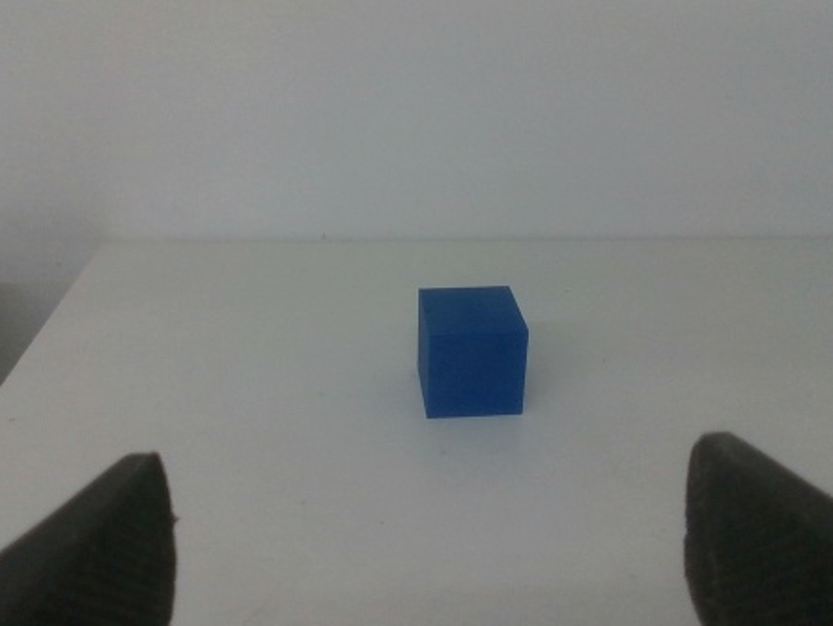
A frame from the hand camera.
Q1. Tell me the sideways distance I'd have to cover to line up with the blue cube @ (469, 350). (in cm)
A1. right by 2.6

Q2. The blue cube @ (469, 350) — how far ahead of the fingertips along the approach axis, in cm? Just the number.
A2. 27.5

